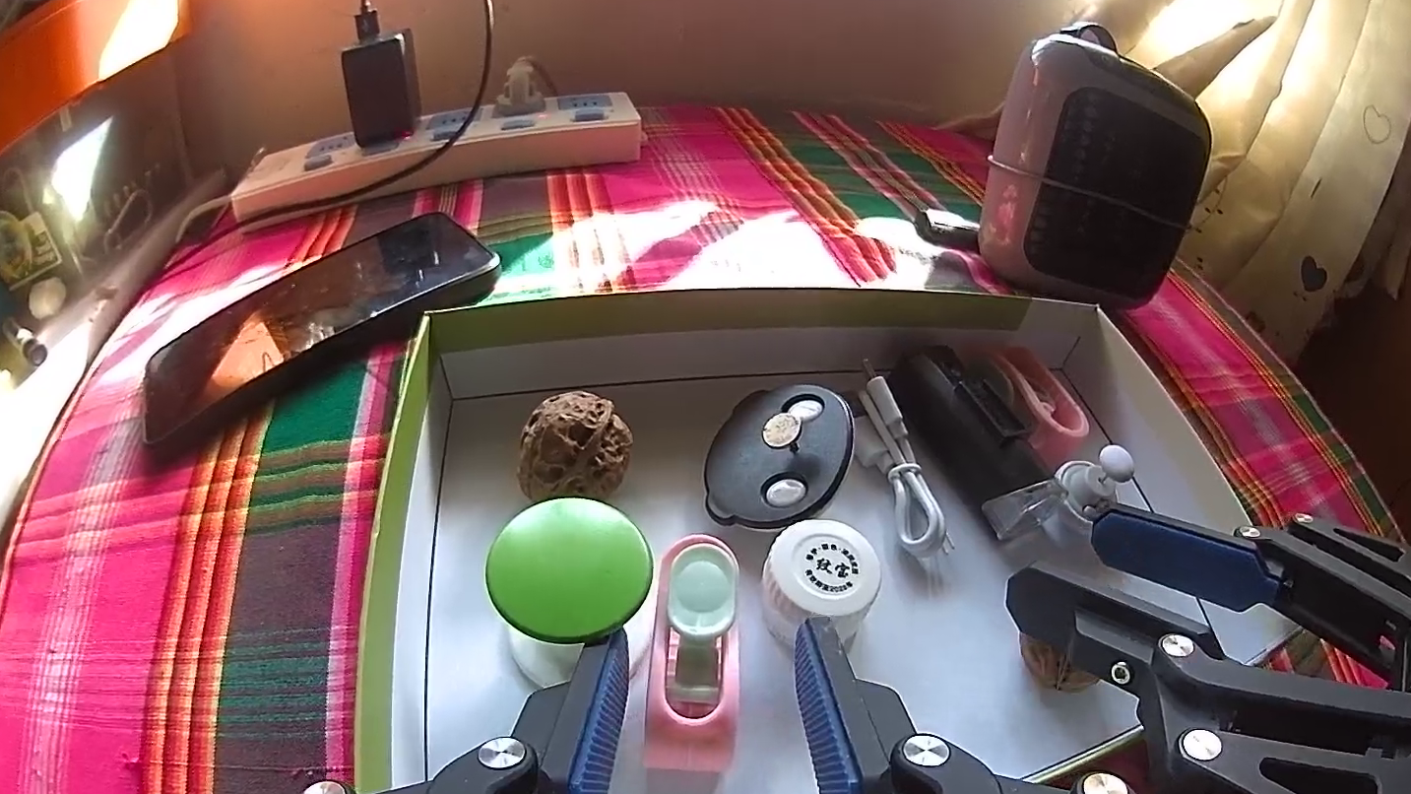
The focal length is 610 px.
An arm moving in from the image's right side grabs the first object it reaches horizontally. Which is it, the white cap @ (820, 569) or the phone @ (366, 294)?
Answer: the white cap
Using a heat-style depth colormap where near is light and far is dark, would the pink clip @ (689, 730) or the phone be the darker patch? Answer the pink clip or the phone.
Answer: the phone
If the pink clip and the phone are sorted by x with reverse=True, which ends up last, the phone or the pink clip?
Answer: the phone
